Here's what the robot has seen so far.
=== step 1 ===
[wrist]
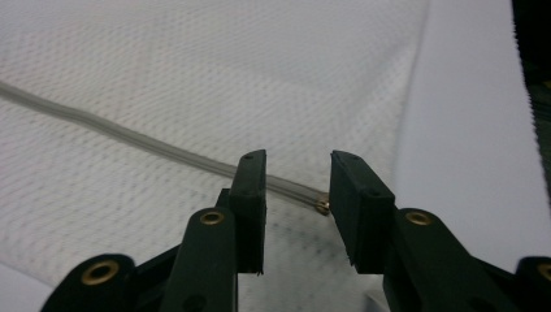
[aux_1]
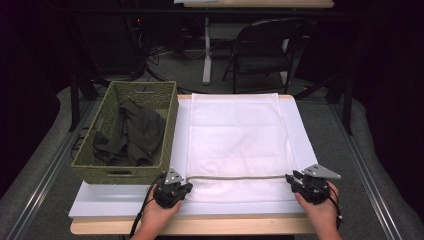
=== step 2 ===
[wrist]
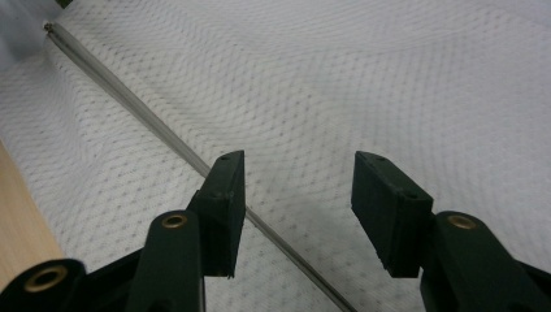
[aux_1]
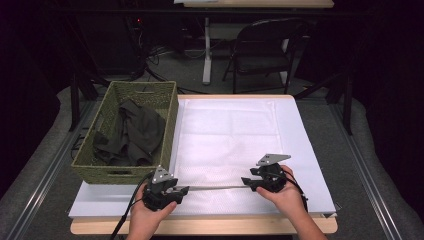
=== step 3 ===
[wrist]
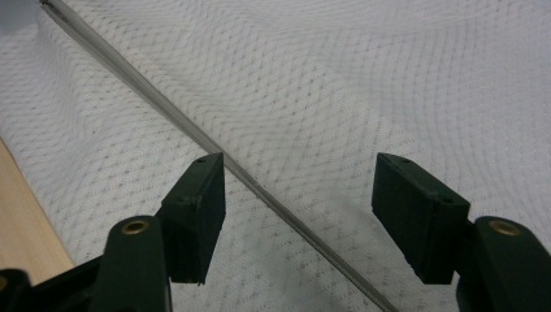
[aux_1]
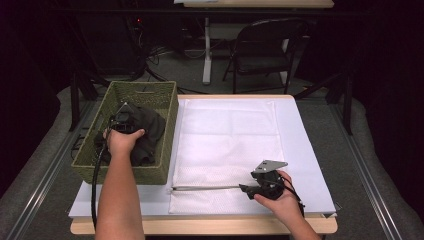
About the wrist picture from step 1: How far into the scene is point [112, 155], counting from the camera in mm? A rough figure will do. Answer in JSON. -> {"value_mm": 170}
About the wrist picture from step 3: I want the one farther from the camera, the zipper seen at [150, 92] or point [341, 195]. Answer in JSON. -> {"value": "zipper seen at [150, 92]"}
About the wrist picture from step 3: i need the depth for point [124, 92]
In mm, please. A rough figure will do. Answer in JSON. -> {"value_mm": 173}
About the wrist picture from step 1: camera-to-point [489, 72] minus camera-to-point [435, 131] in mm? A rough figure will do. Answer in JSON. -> {"value_mm": 34}
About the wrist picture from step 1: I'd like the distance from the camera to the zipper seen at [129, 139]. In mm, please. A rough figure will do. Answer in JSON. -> {"value_mm": 176}
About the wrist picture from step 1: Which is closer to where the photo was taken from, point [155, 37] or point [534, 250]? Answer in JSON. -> {"value": "point [534, 250]"}
